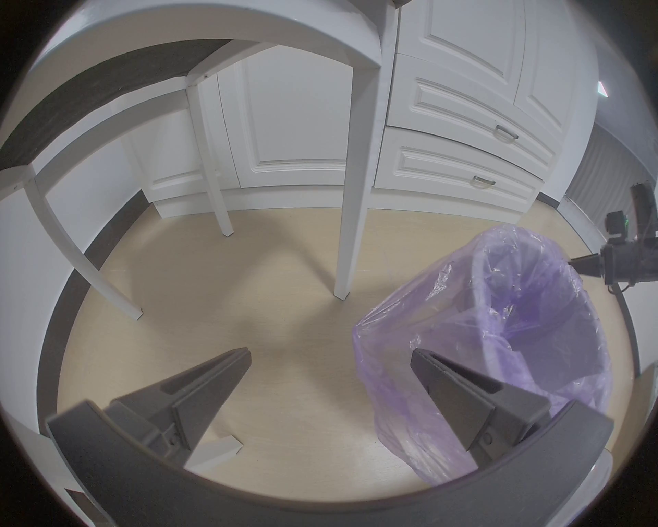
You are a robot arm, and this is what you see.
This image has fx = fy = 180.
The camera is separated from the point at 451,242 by forty-nine centimetres.
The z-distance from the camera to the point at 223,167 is forty-two centimetres.
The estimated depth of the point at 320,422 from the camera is twenty-one centimetres.
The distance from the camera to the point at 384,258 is forty-three centimetres.
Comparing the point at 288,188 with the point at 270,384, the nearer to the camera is the point at 270,384.
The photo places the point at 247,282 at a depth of thirty-seven centimetres.
